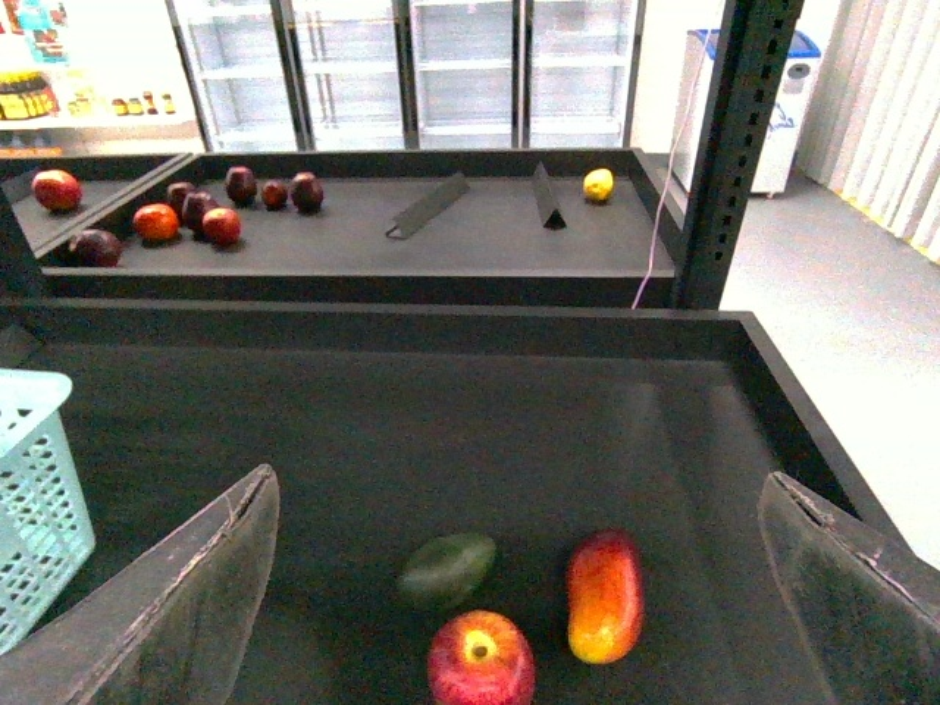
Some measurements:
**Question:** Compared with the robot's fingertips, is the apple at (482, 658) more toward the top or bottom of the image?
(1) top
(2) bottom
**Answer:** 2

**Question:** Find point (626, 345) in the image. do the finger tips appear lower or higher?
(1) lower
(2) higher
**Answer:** 1

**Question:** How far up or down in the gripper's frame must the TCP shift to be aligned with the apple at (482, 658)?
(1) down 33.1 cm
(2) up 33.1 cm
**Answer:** 1

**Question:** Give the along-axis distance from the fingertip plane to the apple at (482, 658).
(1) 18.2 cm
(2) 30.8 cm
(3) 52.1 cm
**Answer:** 1

